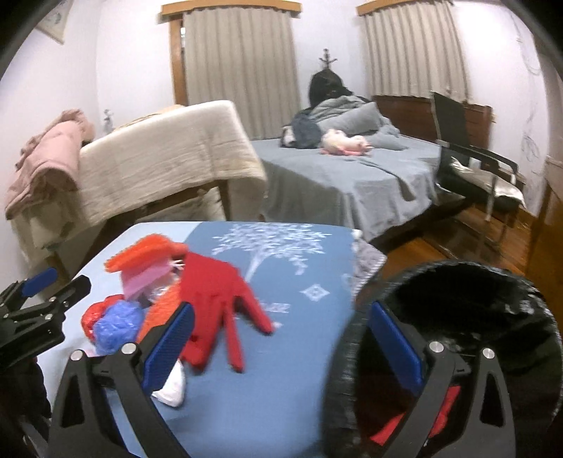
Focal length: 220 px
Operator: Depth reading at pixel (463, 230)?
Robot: 45.9 inches
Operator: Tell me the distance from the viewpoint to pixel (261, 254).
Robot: 13.7 inches
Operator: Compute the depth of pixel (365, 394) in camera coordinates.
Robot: 6.9 inches
